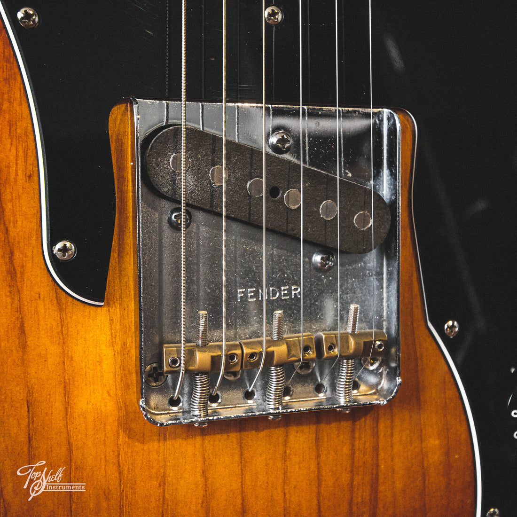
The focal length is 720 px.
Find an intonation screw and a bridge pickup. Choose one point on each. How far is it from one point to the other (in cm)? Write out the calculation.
Intonation screw: pixel (200, 377), depth ≈ 20.9 cm
Bridge pickup: pixel (276, 190), depth ≈ 21.8 cm
Offset in the image plane ≈ 6.0 cm
Depth offset = 21.8 - 20.9 = 0.9 cm
Distance = sqrt(offset in the image plane^2 + depth offset^2) = sqrt(6.0^2 + 0.9^2) = 6.1 cm
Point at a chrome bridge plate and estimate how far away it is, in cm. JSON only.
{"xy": [280, 264], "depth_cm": 22.2}
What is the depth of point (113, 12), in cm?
20.0
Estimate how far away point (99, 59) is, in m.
0.200
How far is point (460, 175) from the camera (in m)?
0.236
